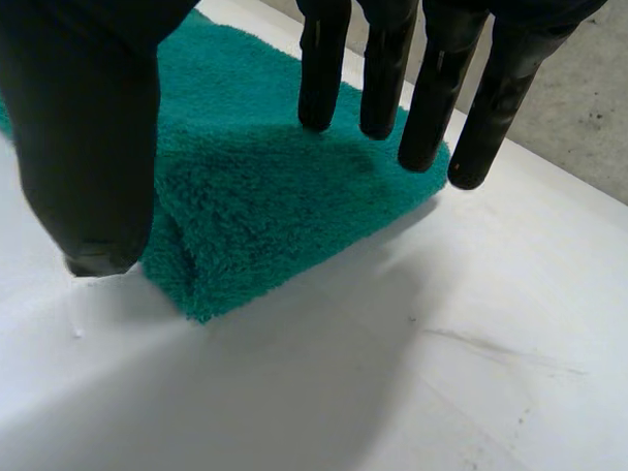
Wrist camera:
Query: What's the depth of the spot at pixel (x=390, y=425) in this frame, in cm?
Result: The camera is 11.8 cm from the spot at pixel (x=390, y=425).
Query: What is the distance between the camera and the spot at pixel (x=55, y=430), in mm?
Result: Around 85 mm.
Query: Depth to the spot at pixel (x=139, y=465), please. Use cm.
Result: 8.6 cm, roughly.
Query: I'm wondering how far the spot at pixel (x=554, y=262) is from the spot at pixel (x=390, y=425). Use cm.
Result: roughly 19.9 cm
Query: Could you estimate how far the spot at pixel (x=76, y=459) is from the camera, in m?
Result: It's about 0.082 m away.
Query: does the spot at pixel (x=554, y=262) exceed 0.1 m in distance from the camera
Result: yes
